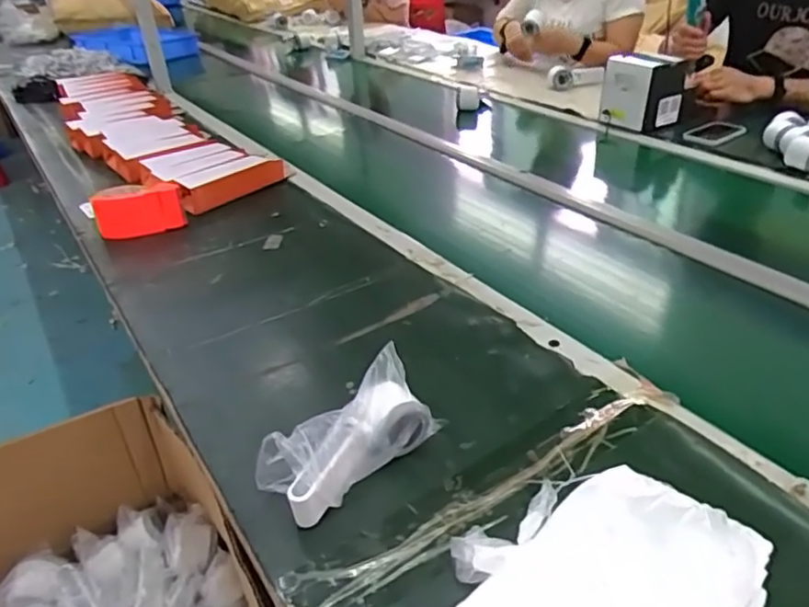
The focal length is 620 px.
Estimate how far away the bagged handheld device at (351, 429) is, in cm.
59.7
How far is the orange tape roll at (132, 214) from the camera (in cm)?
106.5
